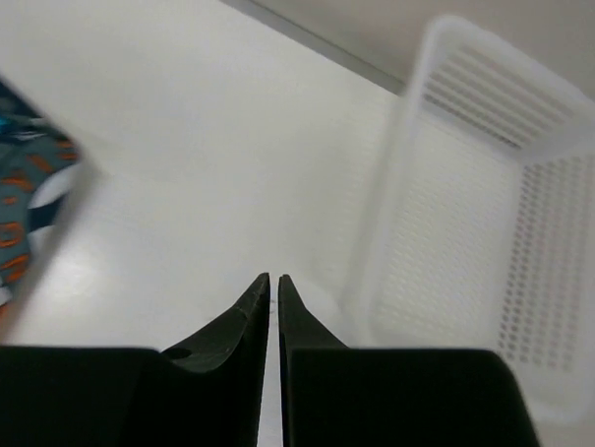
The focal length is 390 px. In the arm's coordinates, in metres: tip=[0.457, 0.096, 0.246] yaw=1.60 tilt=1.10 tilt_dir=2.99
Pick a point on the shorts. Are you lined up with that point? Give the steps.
Shorts: at (5, 218)
Spot straight below the gripper: (204, 298)
Offset right in the image ~ -0.155 m
Offset up in the image ~ 0.057 m
Image right, in the arm's axes = (cos(yaw), sin(yaw)) = (cos(1.60), sin(1.60)) = (-0.029, 1.000)
Image up, in the arm's axes = (-sin(yaw), cos(yaw)) = (-1.000, -0.029)
Move = offset right * image right + offset up * image up = -0.155 * (-0.029, 1.000) + 0.057 * (-1.000, -0.029) = (-0.053, -0.157) m
Goal = tip + move = (0.457, 0.096) + (-0.053, -0.157) = (0.404, -0.061) m
Distance to move = sqrt((-0.053)**2 + (-0.157)**2) = 0.166 m
Lined up (within 0.02 m)? 0.166 >= 0.02, so no
